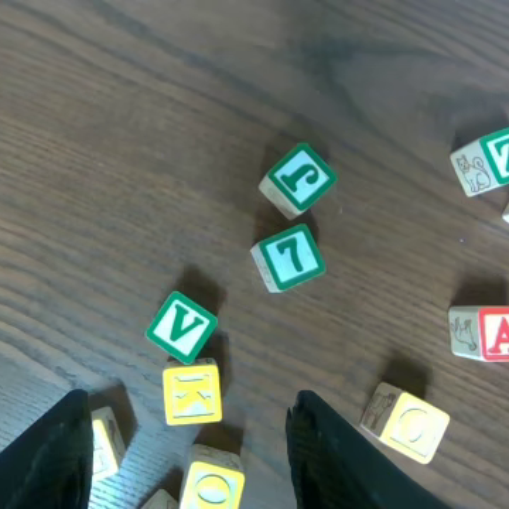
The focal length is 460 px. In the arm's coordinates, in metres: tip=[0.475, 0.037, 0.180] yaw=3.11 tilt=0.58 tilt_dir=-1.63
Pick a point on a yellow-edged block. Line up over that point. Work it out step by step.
Yellow-edged block: at (191, 383)
Going straight down, the gripper lands at: (177, 352)
Offset right in the image ~ 0.008 m
Offset up in the image ~ -0.017 m
Image right, in the arm's axes = (cos(yaw), sin(yaw)) = (cos(3.11), sin(3.11)) = (-1.000, 0.032)
Image up, in the arm's axes = (-sin(yaw), cos(yaw)) = (-0.032, -1.000)
Move = offset right * image right + offset up * image up = 0.008 * (-1.000, 0.032) + (-0.017) * (-0.032, -1.000) = (-0.007, 0.017) m
Target = tip + move = (0.475, 0.037) + (-0.007, 0.017) = (0.468, 0.054) m
Length of the move = sqrt((-0.007)**2 + 0.017**2) = 0.018 m
Lined up already (within 0.02 m)? 0.018 < 0.02, so yes
